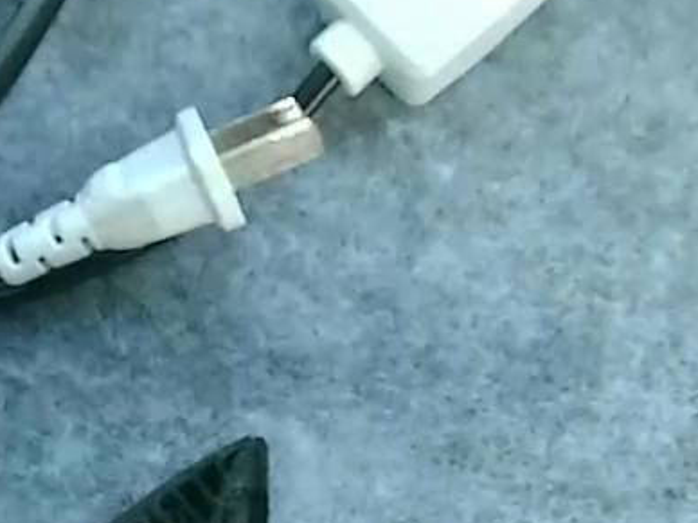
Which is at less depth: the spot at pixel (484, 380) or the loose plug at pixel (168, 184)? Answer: Between the spot at pixel (484, 380) and the loose plug at pixel (168, 184), the one closer to the camera is the loose plug at pixel (168, 184).
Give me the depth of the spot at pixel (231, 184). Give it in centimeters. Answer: The distance between the lens and the spot at pixel (231, 184) is 12.4 cm.
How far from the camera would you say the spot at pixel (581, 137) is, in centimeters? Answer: In camera coordinates, the spot at pixel (581, 137) has a depth of 15.4 cm.
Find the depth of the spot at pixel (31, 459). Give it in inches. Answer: The spot at pixel (31, 459) lies at roughly 5.1 in from the camera.
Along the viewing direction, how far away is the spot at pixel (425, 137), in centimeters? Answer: The estimated depth of the spot at pixel (425, 137) from the camera is 15.0 cm.
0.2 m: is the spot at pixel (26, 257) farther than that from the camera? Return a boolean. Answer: false
